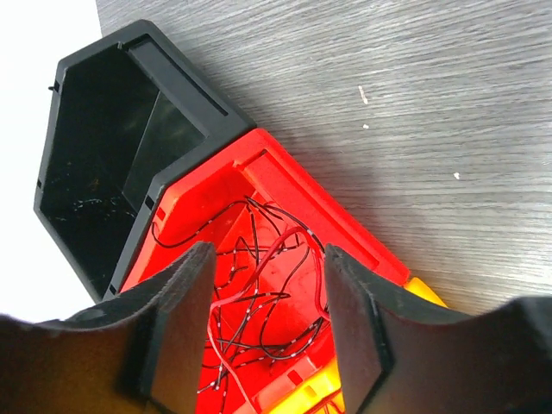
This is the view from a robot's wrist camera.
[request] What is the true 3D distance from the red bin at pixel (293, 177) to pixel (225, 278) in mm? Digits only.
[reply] 125
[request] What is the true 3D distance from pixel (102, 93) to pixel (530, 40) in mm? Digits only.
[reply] 257
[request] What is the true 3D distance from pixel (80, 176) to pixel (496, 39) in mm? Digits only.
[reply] 303
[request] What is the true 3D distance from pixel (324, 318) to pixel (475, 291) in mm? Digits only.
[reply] 94
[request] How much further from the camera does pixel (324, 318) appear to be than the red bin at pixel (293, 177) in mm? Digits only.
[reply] 40
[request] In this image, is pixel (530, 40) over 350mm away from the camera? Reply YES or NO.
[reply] NO
